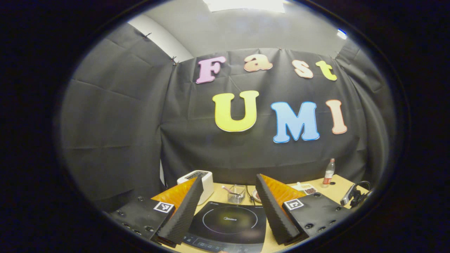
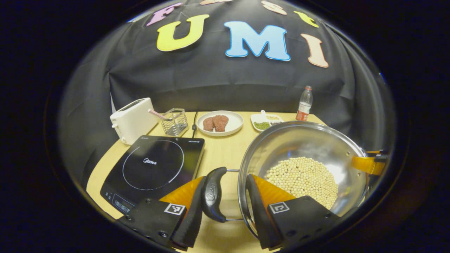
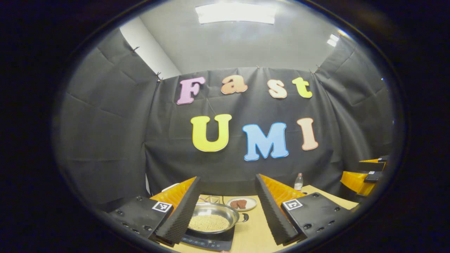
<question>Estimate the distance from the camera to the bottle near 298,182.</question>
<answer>approximately 59.5 cm</answer>
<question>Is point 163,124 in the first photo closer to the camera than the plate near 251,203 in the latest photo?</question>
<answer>no</answer>
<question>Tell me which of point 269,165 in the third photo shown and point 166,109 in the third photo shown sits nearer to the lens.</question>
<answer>point 269,165 in the third photo shown</answer>
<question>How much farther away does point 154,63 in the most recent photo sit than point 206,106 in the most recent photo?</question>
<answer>approximately 46.1 cm</answer>
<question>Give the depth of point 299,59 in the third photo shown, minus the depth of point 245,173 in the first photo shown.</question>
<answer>95.1 cm</answer>
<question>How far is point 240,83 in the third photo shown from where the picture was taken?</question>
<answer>approximately 104.9 cm</answer>
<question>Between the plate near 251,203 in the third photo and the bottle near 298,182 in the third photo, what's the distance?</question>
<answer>approximately 38.3 cm</answer>
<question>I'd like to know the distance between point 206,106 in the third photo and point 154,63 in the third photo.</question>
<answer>approximately 173.1 cm</answer>
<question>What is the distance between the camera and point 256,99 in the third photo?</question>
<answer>approximately 97.8 cm</answer>
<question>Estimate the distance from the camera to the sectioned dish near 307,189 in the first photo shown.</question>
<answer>approximately 45.5 cm</answer>
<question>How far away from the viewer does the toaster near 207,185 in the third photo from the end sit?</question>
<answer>approximately 56.2 cm</answer>
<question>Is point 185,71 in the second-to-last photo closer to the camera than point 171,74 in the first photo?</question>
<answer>yes</answer>
